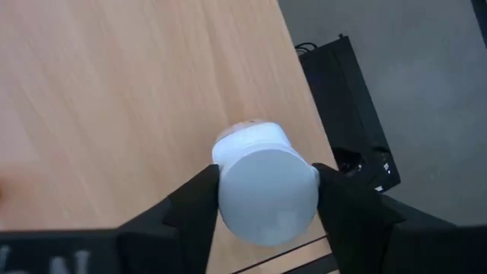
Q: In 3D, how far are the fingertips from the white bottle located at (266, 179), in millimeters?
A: Approximately 17 mm.
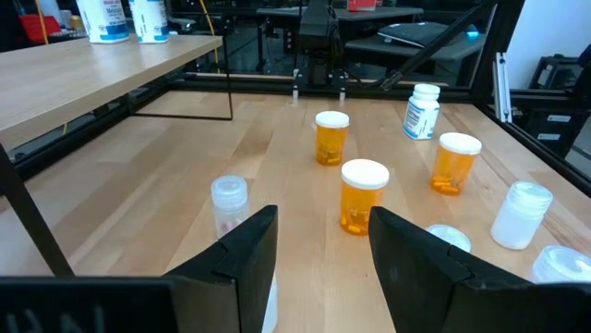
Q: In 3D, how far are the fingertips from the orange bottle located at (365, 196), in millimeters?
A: Approximately 180 mm.
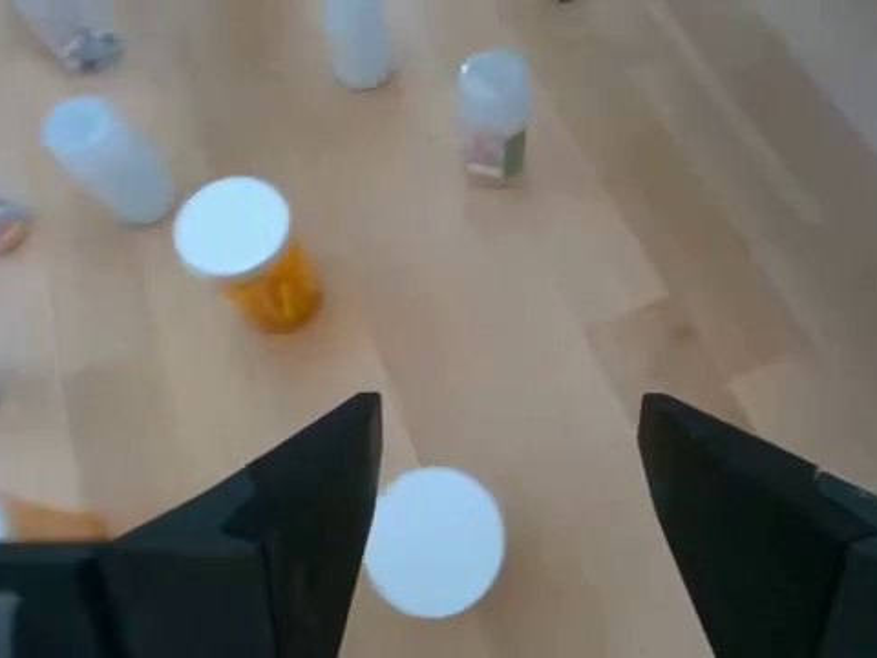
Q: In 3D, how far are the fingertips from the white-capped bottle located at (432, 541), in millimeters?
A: Approximately 89 mm.
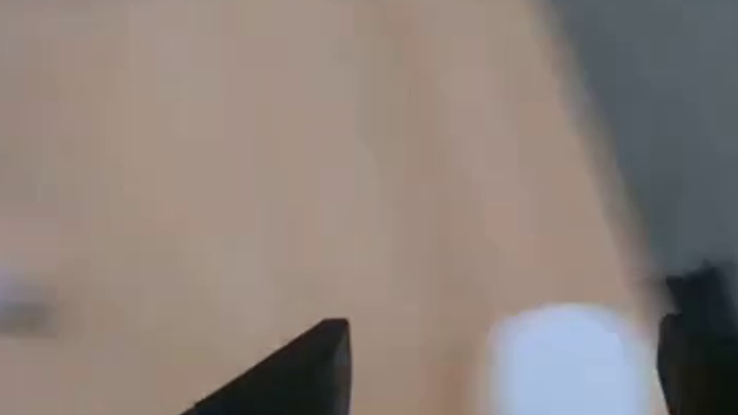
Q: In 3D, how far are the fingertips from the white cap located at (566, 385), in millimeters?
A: Approximately 70 mm.
